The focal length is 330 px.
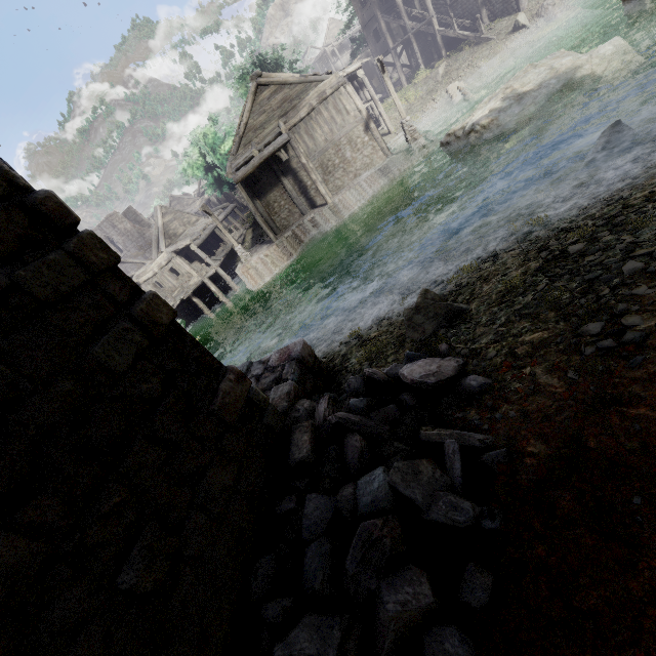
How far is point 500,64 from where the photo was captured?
22.3 m

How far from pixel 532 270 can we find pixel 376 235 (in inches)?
431

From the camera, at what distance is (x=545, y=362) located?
3824 millimetres

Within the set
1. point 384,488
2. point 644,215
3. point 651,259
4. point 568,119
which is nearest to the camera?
point 384,488

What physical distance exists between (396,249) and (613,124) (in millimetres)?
6830

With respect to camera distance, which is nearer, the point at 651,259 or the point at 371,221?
the point at 651,259

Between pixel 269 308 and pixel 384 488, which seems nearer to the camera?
pixel 384 488

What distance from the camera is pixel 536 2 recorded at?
23.8 m

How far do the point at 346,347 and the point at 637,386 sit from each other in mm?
5889

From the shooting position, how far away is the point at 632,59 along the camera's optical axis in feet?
38.6

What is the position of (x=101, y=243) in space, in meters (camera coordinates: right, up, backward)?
(-2.26, 0.84, -3.28)

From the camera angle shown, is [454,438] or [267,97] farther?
[267,97]

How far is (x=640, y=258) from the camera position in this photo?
431 centimetres

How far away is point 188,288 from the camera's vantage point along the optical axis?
26719 mm

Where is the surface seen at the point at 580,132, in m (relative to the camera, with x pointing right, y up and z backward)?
(8.38, 6.48, -10.88)

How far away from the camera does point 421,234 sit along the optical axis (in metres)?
12.6

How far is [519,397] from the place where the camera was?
3639mm

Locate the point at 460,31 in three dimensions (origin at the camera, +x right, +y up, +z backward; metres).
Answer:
(10.60, 23.71, -26.20)

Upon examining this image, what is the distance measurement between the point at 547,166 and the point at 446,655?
39.8 ft

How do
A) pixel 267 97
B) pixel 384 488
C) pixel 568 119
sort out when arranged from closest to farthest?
pixel 384 488
pixel 568 119
pixel 267 97

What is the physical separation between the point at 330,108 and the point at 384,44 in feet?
52.6

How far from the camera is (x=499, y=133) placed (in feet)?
44.3

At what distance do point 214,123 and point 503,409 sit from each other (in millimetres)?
47470
